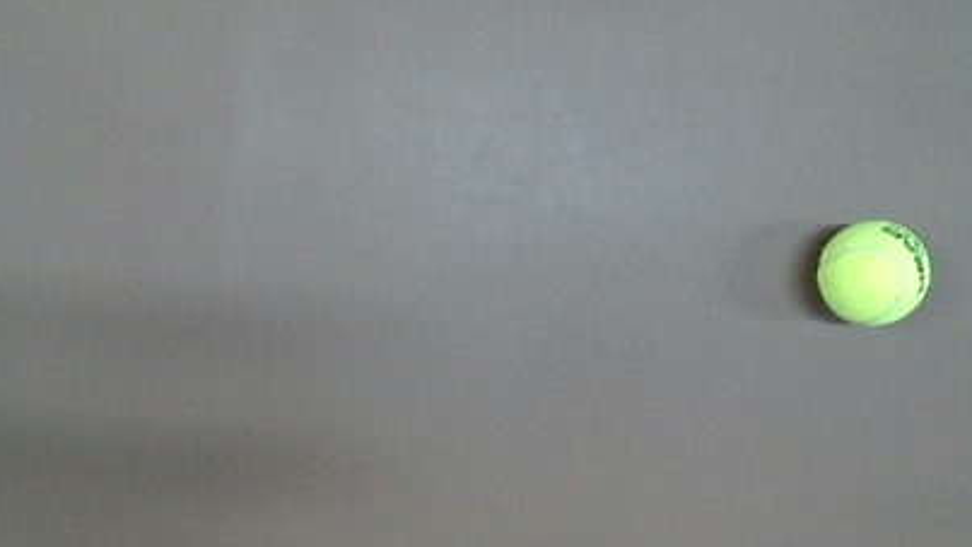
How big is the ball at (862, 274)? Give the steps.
True size ≈ 6.5 cm
Opposite edges: (818, 274), (929, 274)
Apparent size = 929 − 818 = 111 px
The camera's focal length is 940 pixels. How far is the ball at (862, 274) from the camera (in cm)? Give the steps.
Distance from the camera = focal length × true size / apparent size = 940 × 6.5 / 111 = 55.0 cm
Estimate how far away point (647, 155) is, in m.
0.592
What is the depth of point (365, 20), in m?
0.562
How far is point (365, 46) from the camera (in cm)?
56.4
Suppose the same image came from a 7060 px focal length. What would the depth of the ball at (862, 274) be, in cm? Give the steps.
Distance from the camera = focal length × true size / apparent size = 7060 × 6.5 / 111 = 413.4 cm
